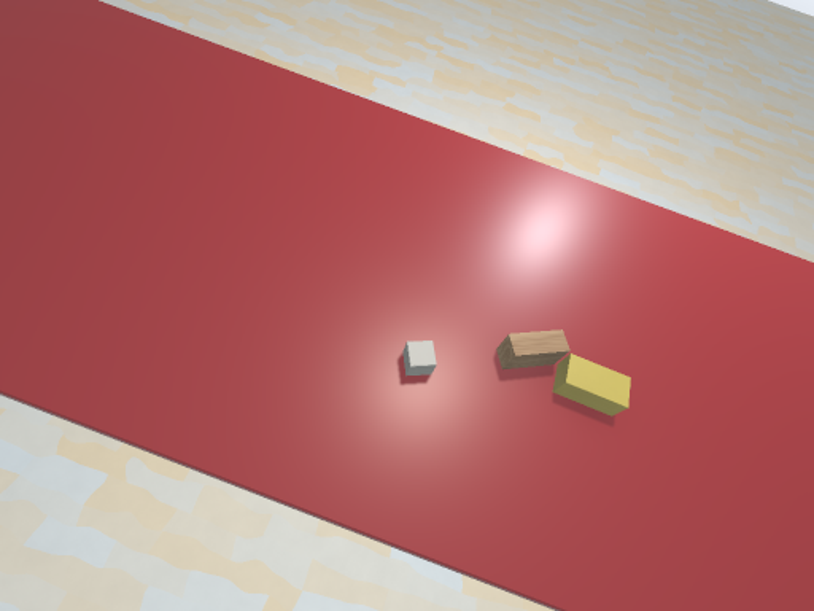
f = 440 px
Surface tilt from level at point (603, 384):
0°
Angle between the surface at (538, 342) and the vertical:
90°
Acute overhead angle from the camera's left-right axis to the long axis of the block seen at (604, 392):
20°
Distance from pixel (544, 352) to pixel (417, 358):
6.0 inches
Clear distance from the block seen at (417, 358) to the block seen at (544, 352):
3.6 inches
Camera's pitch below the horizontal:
59°
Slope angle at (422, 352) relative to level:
0°
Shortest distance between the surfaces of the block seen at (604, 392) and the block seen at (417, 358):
6.0 inches
